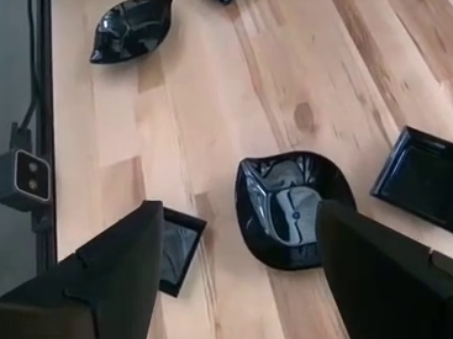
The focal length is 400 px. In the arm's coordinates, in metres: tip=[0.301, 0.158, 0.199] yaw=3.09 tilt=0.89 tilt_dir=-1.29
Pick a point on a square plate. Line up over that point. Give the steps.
Square plate: pixel (435, 171)
Going straight down, the gripper lands at: (331, 295)
Offset right in the picture ≈ 0.084 m
Offset up in the picture ≈ 0.079 m
Picture right, in the arm's axes = (cos(yaw), sin(yaw)) = (cos(3.09), sin(3.09)) = (-0.999, 0.052)
Picture up, in the arm's axes = (-sin(yaw), cos(yaw)) = (-0.052, -0.999)
Move = offset right × picture right + offset up × picture up = 0.084 × (-0.999, 0.052) + 0.079 × (-0.052, -0.999) = (-0.088, -0.075) m
New position = tip + move = (0.301, 0.158) + (-0.088, -0.075) = (0.213, 0.083) m
Distance to move = √((-0.088)² + (-0.075)²) = 0.116 m
Lined up already (within 0.02 m)? 0.116 ≥ 0.02, so no
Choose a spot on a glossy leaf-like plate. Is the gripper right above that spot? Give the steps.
Glossy leaf-like plate: pixel (132, 28)
Going straight down, the gripper lands at: (331, 295)
Offset right in the picture ≈ -0.166 m
Offset up in the picture ≈ 0.269 m
Picture right, in the arm's axes = (cos(yaw), sin(yaw)) = (cos(3.09), sin(3.09)) = (-0.999, 0.052)
Picture up, in the arm's axes = (-sin(yaw), cos(yaw)) = (-0.052, -0.999)
Move = offset right × picture right + offset up × picture up = -0.166 × (-0.999, 0.052) + 0.269 × (-0.052, -0.999) = (0.152, -0.277) m
New position = tip + move = (0.301, 0.158) + (0.152, -0.277) = (0.453, -0.119) m
Distance to move = √(0.152² + (-0.277)²) = 0.316 m
Lined up (within 0.02 m)? 0.316 ≥ 0.02, so no
